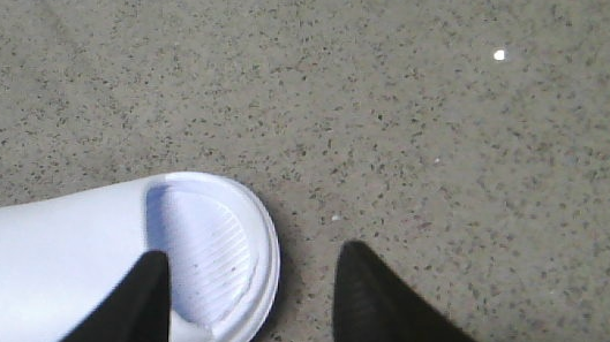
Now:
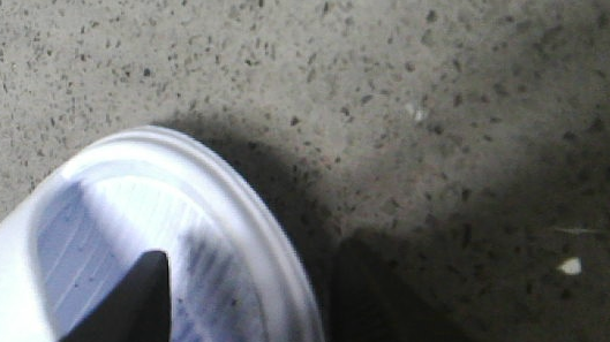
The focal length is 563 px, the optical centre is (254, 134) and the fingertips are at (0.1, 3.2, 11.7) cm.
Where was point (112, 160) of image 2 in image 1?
[196, 181]
